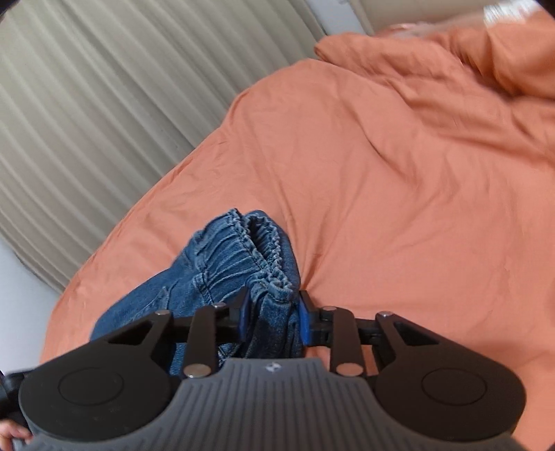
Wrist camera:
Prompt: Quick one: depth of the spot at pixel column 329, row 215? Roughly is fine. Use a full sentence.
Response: The depth of the spot at pixel column 329, row 215 is 0.24 metres.

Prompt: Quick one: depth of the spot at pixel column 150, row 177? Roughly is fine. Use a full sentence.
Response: The depth of the spot at pixel column 150, row 177 is 1.22 metres.

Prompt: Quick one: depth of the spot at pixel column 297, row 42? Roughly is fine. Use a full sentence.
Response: The depth of the spot at pixel column 297, row 42 is 1.20 metres.

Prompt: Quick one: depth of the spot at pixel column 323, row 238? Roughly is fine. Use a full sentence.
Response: The depth of the spot at pixel column 323, row 238 is 0.23 metres.

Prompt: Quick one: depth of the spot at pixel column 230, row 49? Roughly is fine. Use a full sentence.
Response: The depth of the spot at pixel column 230, row 49 is 1.11 metres.

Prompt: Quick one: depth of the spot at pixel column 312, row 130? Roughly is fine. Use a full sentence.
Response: The depth of the spot at pixel column 312, row 130 is 0.37 metres.

